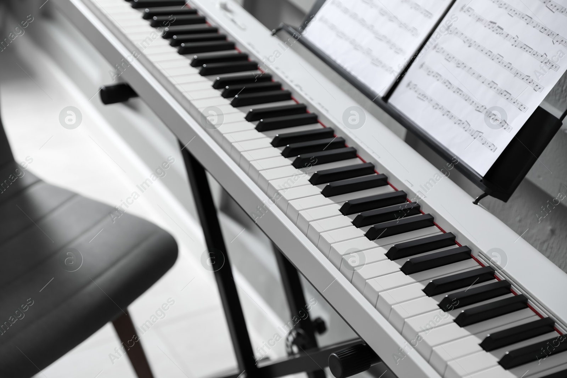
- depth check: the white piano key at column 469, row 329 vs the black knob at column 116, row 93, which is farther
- The black knob
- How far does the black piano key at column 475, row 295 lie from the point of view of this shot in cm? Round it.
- About 88 cm
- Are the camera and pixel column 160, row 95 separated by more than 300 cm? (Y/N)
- N
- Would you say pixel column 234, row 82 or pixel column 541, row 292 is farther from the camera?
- Pixel column 234, row 82
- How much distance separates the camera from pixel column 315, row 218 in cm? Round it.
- About 94 cm
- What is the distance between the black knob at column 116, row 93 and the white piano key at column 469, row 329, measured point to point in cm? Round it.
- About 71 cm
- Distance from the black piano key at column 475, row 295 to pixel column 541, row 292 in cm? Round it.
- About 8 cm
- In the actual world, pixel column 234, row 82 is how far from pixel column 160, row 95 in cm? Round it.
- About 11 cm
